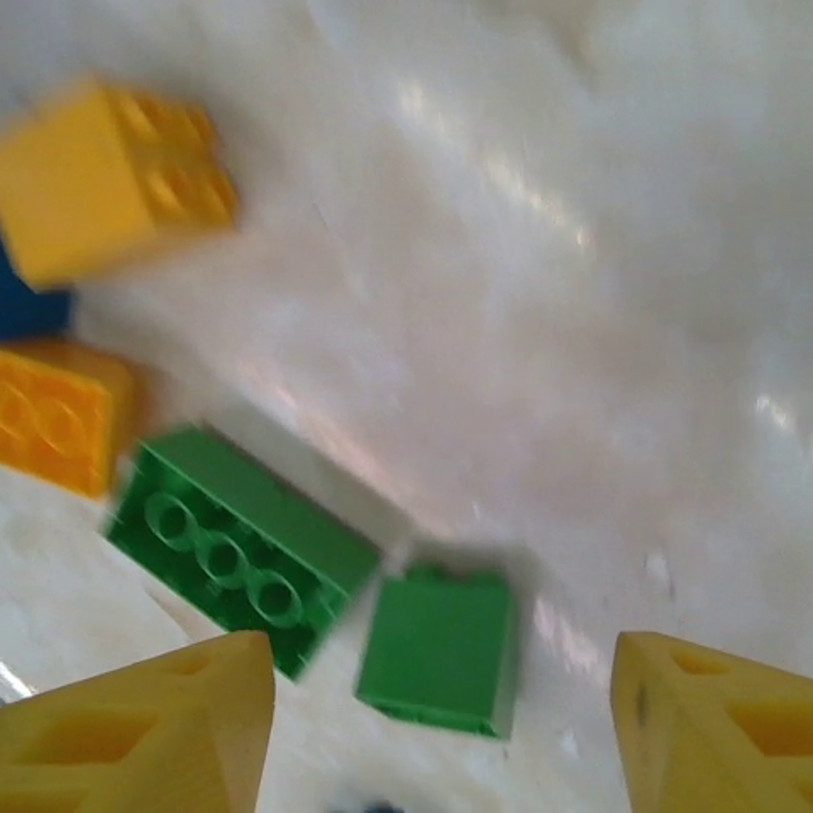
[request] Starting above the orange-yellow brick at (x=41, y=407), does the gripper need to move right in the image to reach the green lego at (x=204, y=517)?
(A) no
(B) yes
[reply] B
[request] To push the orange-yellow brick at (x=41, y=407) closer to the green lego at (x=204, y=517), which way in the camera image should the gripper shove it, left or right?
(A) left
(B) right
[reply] B
